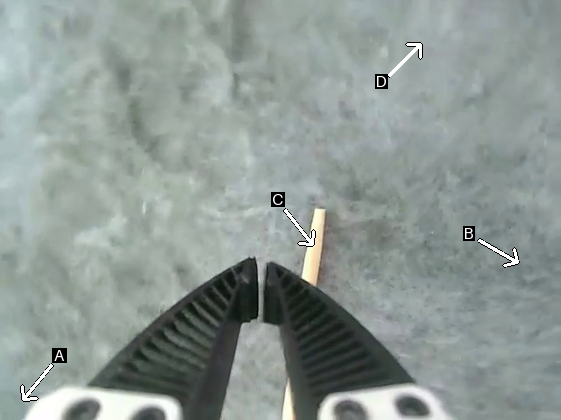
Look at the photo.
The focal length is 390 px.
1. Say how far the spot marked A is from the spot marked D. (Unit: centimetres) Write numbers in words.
twenty-two centimetres
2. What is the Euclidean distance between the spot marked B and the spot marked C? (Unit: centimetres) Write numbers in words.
seven centimetres
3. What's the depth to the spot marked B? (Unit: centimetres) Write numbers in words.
fourteen centimetres
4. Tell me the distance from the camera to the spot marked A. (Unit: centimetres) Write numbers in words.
seventeen centimetres
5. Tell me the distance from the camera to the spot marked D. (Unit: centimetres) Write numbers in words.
fourteen centimetres
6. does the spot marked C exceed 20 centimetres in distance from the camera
no
